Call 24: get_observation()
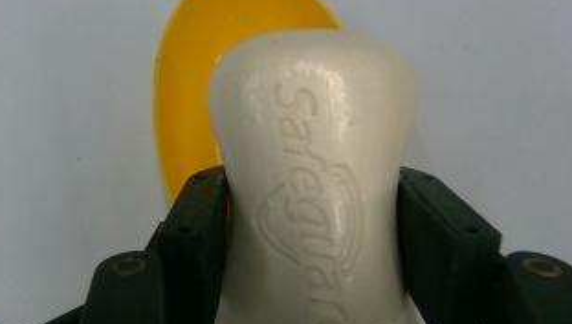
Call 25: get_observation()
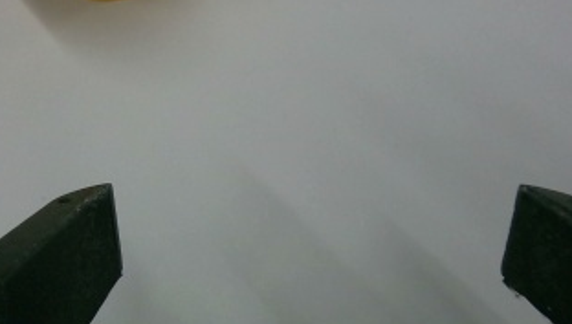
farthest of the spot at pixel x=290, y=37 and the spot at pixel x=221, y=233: spot at pixel x=290, y=37
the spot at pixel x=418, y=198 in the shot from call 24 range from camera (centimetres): 8.3
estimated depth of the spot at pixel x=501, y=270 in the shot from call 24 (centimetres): 6.7
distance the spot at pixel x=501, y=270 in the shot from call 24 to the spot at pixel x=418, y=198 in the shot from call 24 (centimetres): 2.1
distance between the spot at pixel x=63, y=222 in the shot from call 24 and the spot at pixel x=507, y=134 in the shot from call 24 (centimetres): 21.7
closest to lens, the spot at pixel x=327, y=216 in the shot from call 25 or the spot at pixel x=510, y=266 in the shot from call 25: spot at pixel x=510, y=266 in the shot from call 25
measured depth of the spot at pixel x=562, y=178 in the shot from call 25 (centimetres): 14.3
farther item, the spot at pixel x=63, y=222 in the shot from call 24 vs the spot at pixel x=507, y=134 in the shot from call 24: spot at pixel x=507, y=134 in the shot from call 24
